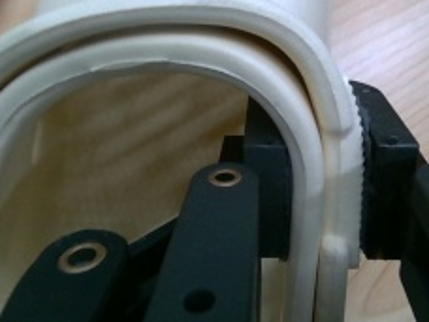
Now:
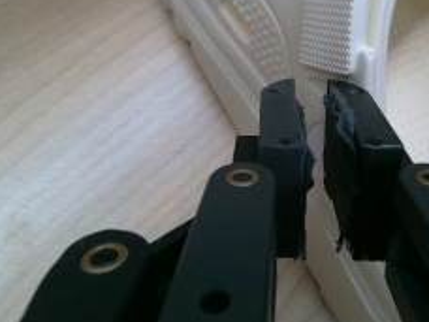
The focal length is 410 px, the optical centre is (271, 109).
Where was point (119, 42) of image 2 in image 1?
[351, 8]
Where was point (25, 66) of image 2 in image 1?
hidden
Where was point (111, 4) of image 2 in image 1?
out of view
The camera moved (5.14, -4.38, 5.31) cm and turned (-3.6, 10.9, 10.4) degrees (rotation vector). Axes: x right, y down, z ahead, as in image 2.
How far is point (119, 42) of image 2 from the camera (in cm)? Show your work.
Match in image 1: (351, 8)
Lens distortion: small
With the camera's turn undone = (351, 8) rotated by (3.6, -10.9, -10.4) degrees = (251, -24)
Parallax in x = 251 - 119 = 132 px
Pixels from centre = 251 - 271 = -20 px
Depth = (focal length * move right - pixels from centre * move ahead) / parallax = (410 * 5.14 - (-20) * 5.31) / 132 = (2107.4 - (-106.2)) / 132 = 2213.6 / 132 = 16.8 cm
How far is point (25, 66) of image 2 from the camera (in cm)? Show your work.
Match in image 1: hidden, so can't triangulate
Depth by eye ≈ 15.4 cm
